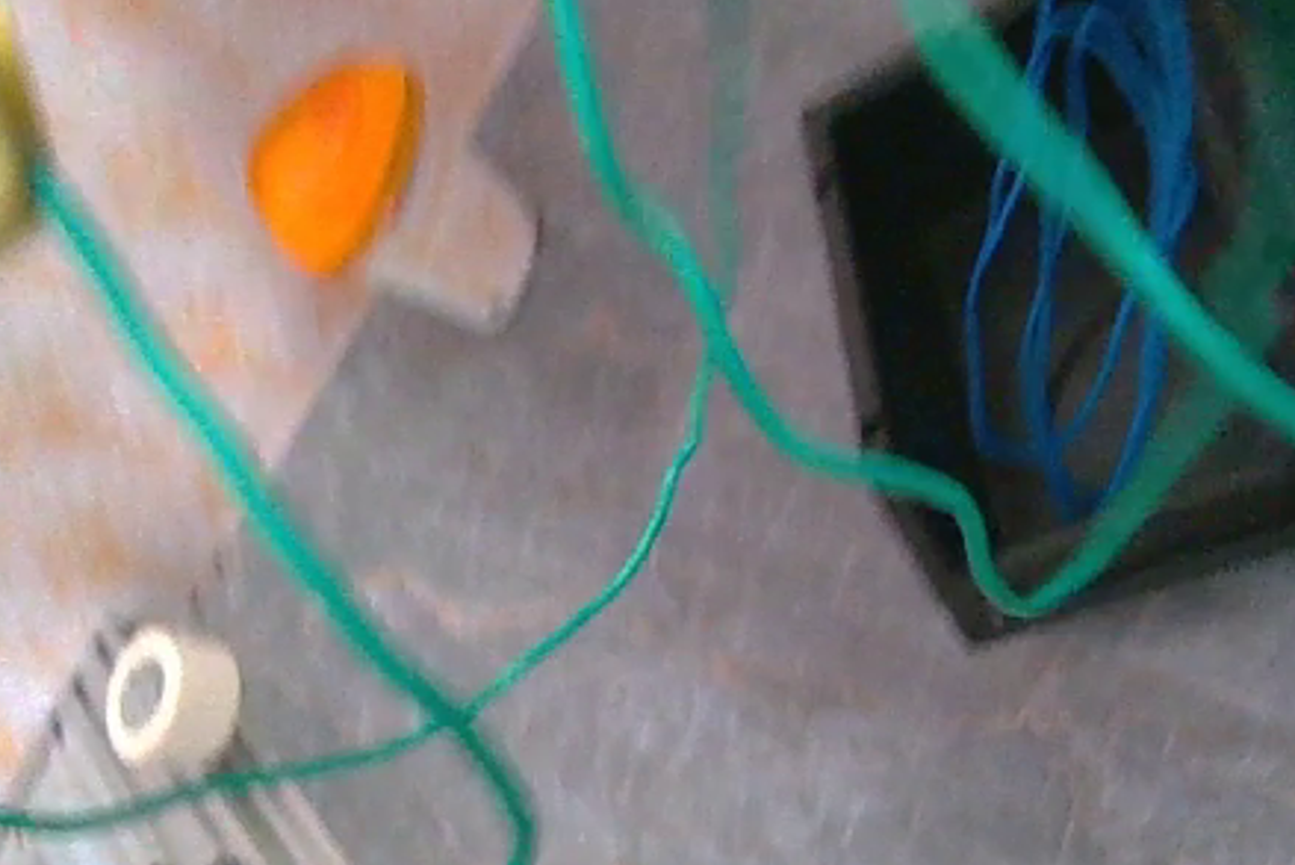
how wide the object at pixel (346, 181) is in millimeters?

90 mm

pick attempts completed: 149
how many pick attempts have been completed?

149 pick attempts

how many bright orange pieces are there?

just one

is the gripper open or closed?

can't tell, no gripper fingers are clearly visible

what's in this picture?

a blurry view of a grayish surface with green cords running across it, a dark open box with blue cord in it, an orange piece on a pale board, and a small cream-colored ring.

